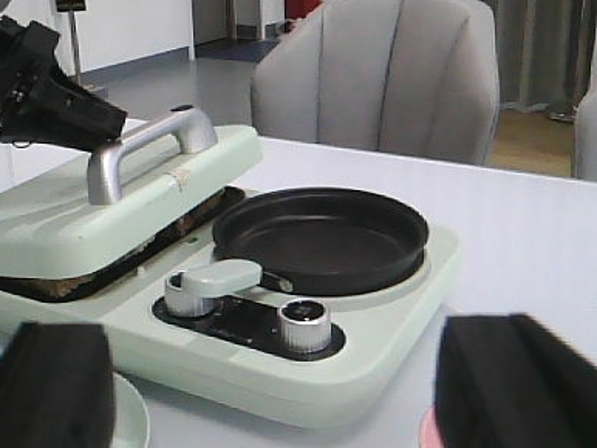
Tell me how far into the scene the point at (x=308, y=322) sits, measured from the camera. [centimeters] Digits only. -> 45.3
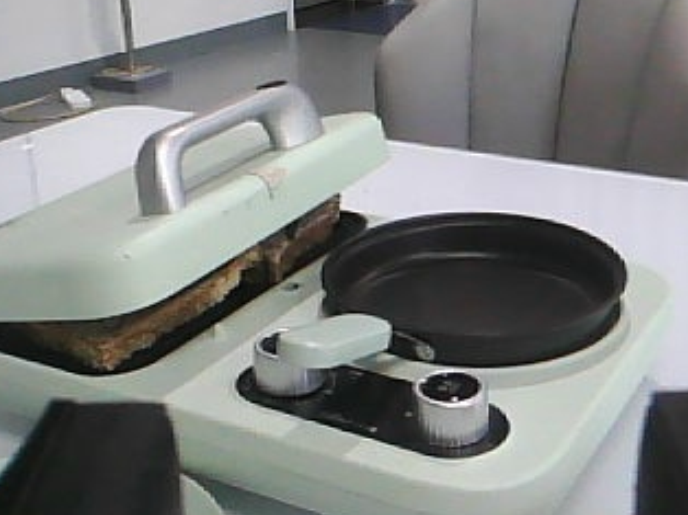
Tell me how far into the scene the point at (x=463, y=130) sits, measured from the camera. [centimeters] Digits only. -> 150.9
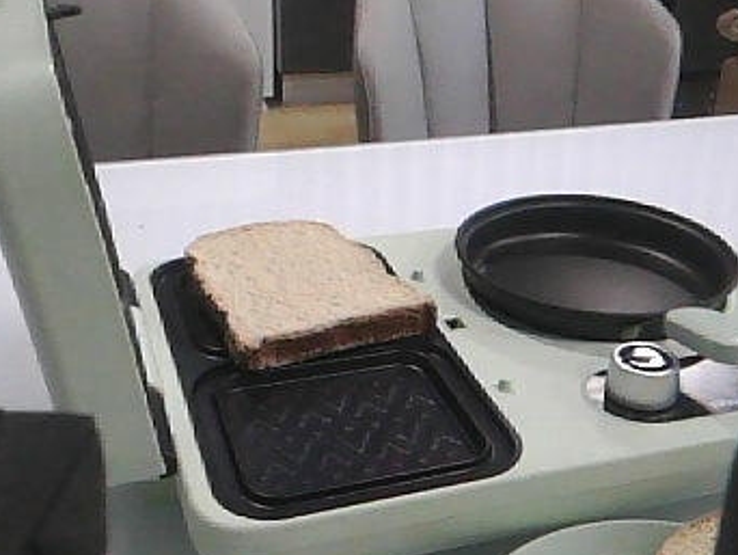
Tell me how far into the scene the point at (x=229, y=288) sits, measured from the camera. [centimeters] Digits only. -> 56.0
